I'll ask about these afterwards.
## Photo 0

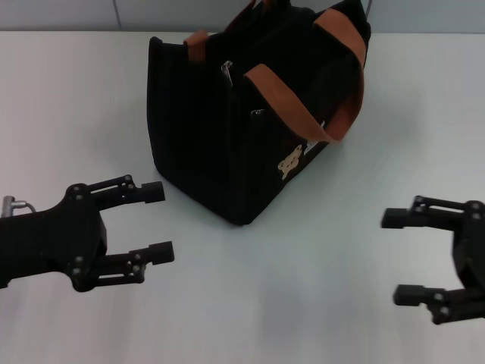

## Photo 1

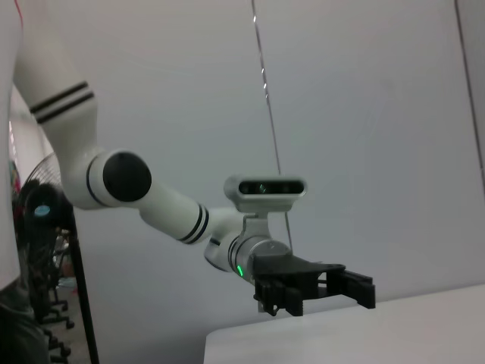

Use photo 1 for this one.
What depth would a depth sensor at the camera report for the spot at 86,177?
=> about 52.4 centimetres
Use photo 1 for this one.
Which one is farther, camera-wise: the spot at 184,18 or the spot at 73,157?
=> the spot at 184,18
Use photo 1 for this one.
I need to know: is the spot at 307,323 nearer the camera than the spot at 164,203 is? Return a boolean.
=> false
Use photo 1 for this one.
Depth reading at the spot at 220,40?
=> about 87.9 centimetres
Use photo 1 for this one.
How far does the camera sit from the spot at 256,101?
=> about 88.5 centimetres
